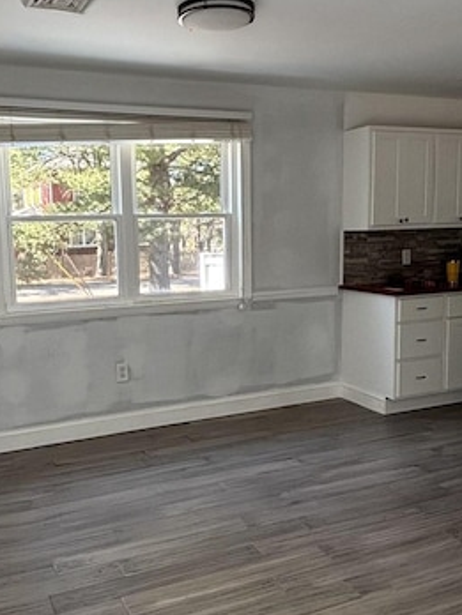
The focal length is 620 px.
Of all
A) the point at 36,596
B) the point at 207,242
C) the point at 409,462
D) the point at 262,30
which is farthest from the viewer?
the point at 207,242

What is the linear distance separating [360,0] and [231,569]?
99.2 inches

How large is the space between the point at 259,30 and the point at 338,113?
1.78 m

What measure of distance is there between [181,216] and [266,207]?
669 mm

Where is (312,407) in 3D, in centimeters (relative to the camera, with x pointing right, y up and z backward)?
(60, -76, -483)

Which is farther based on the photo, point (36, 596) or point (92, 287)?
point (92, 287)

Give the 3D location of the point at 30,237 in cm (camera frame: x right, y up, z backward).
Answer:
(-130, 45, -388)

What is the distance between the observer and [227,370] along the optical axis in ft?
15.0

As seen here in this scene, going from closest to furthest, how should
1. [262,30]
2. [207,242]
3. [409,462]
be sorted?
[262,30]
[409,462]
[207,242]

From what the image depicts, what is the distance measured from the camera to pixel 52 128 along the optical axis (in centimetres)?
372

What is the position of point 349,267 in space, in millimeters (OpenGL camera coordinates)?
(923, 323, -5016)

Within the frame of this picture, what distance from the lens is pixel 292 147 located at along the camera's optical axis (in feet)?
15.2

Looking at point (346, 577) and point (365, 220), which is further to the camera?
point (365, 220)

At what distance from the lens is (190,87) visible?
418 cm

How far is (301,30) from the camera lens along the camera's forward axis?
3158mm

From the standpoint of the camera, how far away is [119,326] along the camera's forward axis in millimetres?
4159

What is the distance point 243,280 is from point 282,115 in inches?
48.9

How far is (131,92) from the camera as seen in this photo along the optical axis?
13.1ft

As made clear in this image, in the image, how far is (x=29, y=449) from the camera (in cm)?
392

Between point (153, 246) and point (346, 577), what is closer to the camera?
point (346, 577)

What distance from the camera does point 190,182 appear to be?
433 centimetres

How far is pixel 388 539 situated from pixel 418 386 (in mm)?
1923

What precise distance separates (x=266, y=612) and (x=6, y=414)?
7.34ft
